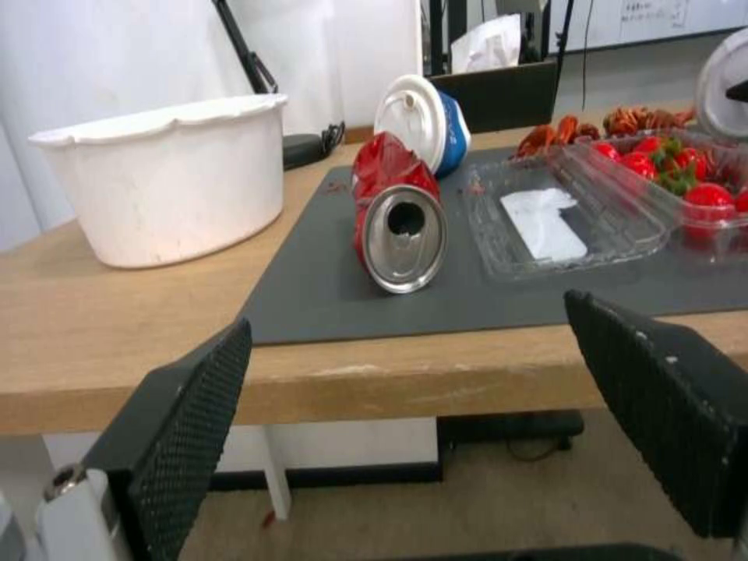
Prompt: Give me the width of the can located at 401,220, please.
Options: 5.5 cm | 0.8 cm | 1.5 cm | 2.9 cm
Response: 5.5 cm

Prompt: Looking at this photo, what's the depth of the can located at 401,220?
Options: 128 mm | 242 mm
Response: 242 mm

